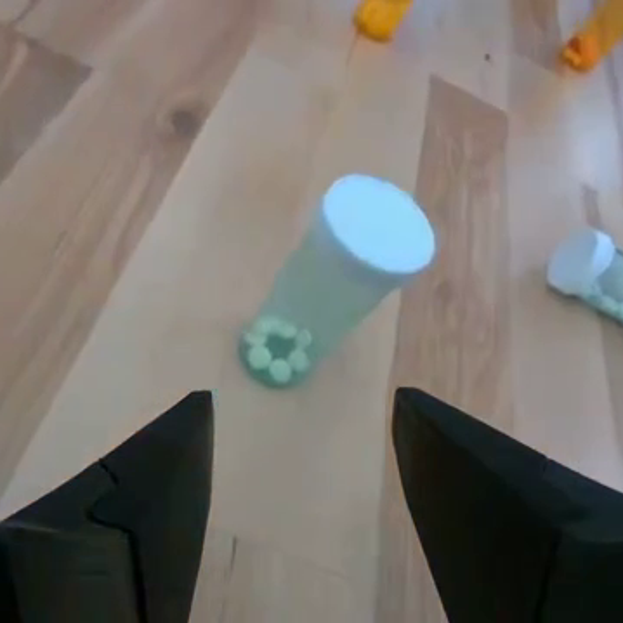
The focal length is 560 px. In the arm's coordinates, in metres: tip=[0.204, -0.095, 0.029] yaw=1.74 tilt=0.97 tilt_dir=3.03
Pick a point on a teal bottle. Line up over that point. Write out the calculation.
Teal bottle: at (339, 276)
Going straight down, the gripper lands at: (229, 476)
Offset right in the image ≈ 0.004 m
Offset up in the image ≈ 0.027 m
Image right, in the arm's axes = (cos(yaw), sin(yaw)) = (cos(1.74), sin(1.74)) = (-0.168, 0.986)
Image up, in the arm's axes = (-sin(yaw), cos(yaw)) = (-0.986, -0.168)
Move = offset right × image right + offset up × image up = 0.004 × (-0.168, 0.986) + 0.027 × (-0.986, -0.168) = (-0.027, -0.001) m
Target = tip + move = (0.204, -0.095) + (-0.027, -0.001) = (0.177, -0.096) m
Distance to move = √((-0.027)² + (-0.001)²) = 0.027 m
Lined up before moving (within 0.02 m)? 0.027 ≥ 0.02, so no
